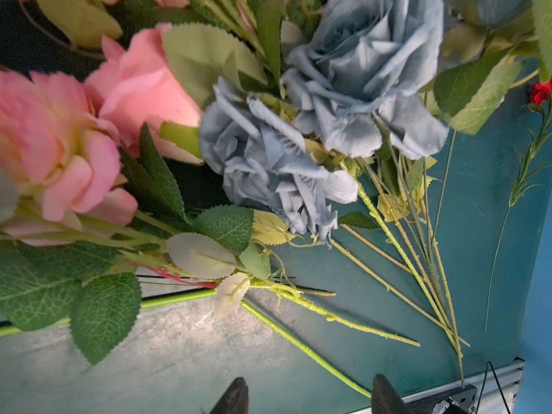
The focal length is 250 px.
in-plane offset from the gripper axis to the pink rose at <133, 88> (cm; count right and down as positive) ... (-7.3, -9.4)
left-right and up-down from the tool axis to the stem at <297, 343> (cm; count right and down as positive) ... (-1.0, 8.8)
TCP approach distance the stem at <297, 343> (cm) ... 9.5
